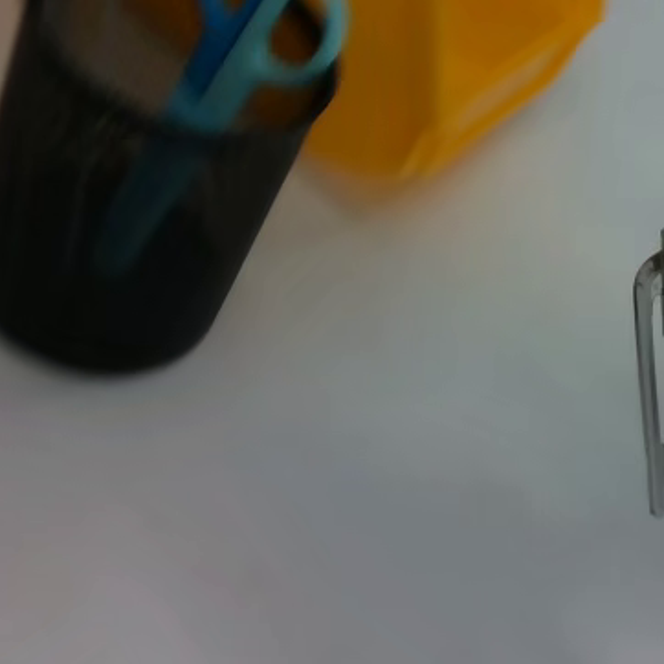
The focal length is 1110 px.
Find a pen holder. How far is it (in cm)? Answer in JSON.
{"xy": [109, 191], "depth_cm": 28.6}
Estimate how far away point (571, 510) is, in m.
0.38
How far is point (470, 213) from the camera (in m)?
0.46
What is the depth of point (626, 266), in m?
0.48
